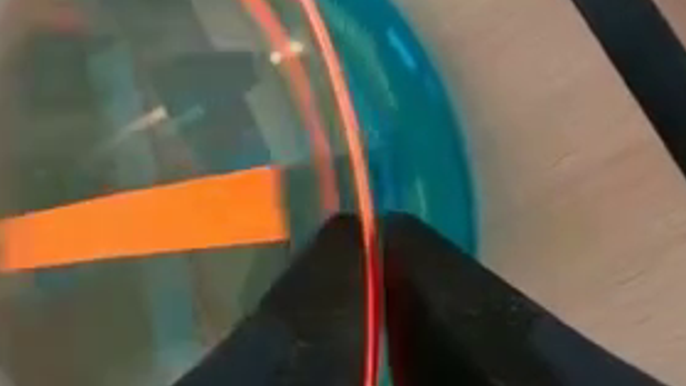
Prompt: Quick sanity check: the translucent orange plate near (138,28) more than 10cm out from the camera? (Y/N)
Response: Y

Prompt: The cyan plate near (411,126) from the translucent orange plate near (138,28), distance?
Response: 5.9cm

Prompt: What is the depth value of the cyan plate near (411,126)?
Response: 16.5cm

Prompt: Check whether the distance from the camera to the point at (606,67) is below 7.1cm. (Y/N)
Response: N

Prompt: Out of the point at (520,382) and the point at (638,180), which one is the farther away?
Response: the point at (638,180)

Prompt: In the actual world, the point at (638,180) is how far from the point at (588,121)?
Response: 1.5cm

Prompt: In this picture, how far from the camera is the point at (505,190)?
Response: 17.1cm

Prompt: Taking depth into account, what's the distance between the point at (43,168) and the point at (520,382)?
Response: 13.7cm

